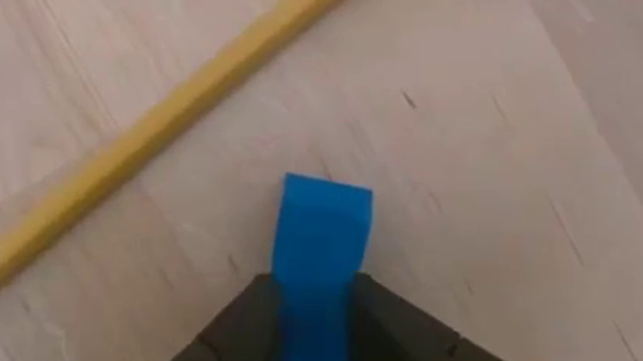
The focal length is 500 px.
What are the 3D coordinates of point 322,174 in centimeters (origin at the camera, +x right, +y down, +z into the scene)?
(0.0, -0.1, 10.6)

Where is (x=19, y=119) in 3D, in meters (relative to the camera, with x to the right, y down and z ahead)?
(-0.063, -0.013, 0.100)

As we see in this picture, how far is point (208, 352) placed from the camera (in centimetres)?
6.4

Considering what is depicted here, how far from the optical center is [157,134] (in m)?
0.102

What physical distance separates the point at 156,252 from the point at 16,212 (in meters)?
0.030

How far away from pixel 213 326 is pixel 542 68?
0.280ft

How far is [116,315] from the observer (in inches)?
4.00

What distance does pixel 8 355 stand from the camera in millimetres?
100

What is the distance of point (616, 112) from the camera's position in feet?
0.366

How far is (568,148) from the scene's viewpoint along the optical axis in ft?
0.363

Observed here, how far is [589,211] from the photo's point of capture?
111 millimetres

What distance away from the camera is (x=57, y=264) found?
0.101 meters

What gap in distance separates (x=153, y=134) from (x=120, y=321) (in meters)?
0.041

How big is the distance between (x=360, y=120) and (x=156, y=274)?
0.054 meters

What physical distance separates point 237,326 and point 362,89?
0.187 ft

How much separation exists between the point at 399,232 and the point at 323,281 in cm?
2.0

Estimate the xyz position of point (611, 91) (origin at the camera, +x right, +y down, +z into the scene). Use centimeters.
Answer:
(6.0, -1.8, 11.1)

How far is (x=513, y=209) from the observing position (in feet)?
0.360
